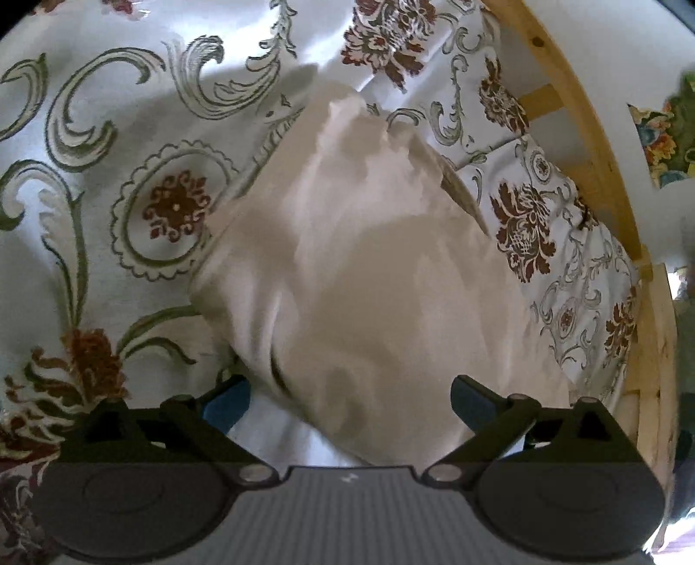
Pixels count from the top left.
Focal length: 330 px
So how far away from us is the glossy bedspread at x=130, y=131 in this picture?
Maybe 11.1cm.

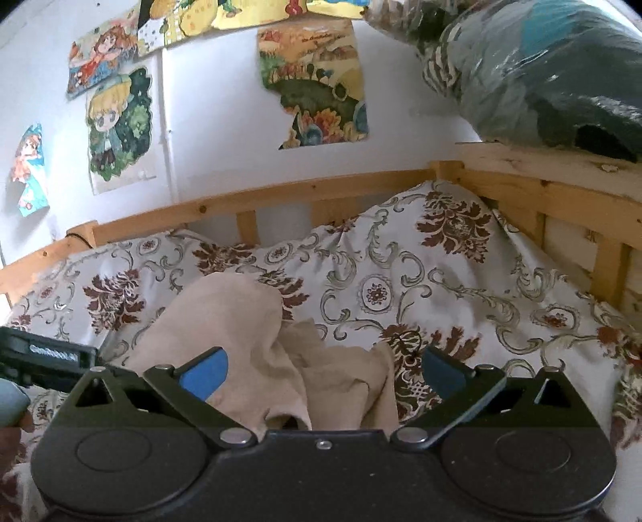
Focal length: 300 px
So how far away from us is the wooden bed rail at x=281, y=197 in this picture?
Maybe 71.0cm.

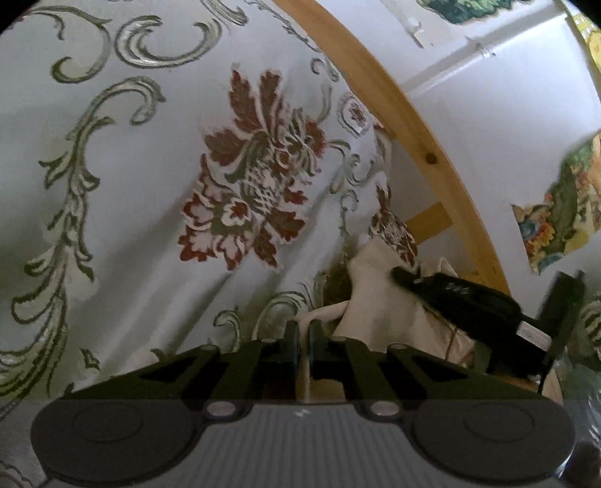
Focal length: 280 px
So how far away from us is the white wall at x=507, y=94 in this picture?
Maybe 34.1cm.

